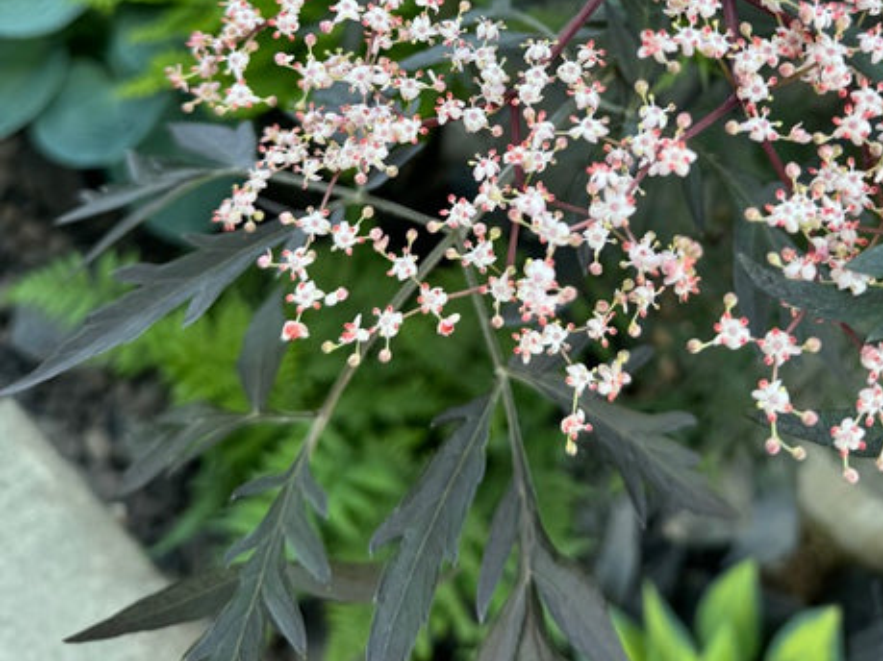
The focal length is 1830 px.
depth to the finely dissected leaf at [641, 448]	48.4cm.
